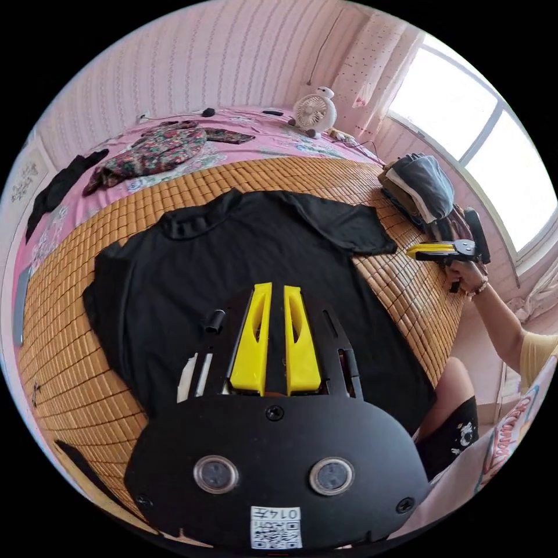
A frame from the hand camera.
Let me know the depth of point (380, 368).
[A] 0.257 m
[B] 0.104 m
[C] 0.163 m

A

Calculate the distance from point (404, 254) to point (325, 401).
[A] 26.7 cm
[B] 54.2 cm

B

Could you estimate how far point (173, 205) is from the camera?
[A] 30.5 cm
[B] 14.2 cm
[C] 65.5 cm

A

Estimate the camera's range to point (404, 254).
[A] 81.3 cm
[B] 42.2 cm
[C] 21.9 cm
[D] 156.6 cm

B

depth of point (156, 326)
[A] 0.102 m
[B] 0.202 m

B

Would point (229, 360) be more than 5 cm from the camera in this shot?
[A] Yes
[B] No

A

